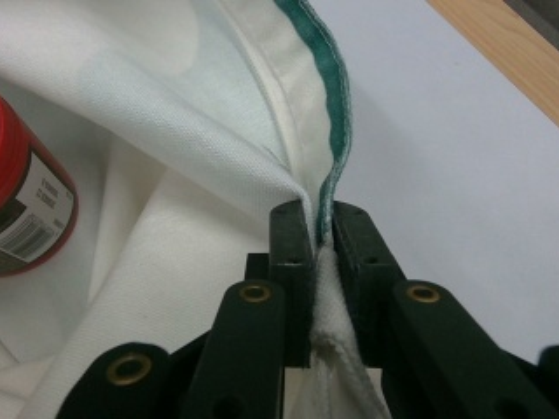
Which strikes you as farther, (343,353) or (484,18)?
(484,18)

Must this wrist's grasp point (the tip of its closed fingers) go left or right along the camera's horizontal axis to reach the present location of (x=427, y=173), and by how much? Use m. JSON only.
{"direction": "right", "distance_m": 0.081}

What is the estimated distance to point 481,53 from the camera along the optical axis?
0.990ft

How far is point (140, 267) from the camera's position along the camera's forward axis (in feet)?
0.52

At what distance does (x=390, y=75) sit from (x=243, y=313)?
0.23 m

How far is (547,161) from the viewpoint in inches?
9.82

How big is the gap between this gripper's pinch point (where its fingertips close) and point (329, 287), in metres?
0.03

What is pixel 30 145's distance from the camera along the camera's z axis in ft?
0.47

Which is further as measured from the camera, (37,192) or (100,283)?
(100,283)

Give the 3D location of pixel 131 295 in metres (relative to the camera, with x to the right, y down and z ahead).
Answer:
(-0.059, 0.035, 0.151)

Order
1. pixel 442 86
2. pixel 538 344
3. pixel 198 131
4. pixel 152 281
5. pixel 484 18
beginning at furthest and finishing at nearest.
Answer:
pixel 484 18 > pixel 442 86 > pixel 538 344 > pixel 152 281 > pixel 198 131

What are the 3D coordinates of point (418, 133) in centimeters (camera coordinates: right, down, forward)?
(8.9, -4.8, 24.1)

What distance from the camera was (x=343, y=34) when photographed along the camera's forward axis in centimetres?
26.1

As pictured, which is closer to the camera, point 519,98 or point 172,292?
point 172,292

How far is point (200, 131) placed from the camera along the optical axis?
13.2cm

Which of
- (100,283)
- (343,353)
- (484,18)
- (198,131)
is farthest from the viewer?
(484,18)

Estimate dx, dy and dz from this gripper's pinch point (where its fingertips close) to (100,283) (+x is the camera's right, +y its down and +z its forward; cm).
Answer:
(-9.5, 2.7, 6.8)

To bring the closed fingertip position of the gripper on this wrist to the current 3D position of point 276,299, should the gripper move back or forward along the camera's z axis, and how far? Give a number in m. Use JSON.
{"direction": "back", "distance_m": 0.041}

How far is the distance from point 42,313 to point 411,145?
0.22m

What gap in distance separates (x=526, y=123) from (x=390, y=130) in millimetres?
102

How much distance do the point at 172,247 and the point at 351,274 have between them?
105 millimetres

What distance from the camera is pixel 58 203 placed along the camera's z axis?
167 millimetres

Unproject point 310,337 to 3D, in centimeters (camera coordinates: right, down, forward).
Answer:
(0.7, 2.7, 8.1)

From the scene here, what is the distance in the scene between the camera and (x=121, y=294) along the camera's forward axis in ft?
0.49

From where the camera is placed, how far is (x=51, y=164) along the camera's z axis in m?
0.16

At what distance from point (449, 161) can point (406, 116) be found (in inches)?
1.58

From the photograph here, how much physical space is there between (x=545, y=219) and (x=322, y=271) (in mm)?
210
